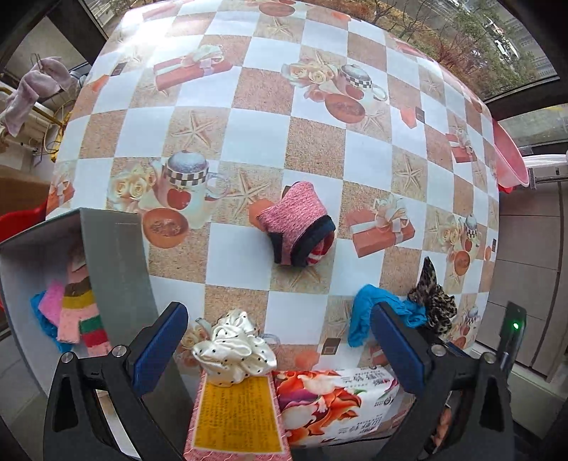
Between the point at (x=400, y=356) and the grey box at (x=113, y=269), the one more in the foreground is the point at (x=400, y=356).
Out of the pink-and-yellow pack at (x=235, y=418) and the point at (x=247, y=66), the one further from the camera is the point at (x=247, y=66).
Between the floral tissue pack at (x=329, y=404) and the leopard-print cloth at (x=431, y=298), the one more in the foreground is the floral tissue pack.
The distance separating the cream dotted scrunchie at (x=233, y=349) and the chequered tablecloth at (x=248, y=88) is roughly 0.260 m.
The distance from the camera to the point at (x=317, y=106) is 0.210 m.
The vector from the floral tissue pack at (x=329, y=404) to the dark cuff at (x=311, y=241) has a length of 0.170 m.
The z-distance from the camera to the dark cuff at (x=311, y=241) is 0.172 m.
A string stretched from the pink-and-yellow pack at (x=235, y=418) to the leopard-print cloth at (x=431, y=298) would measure 0.243 m.
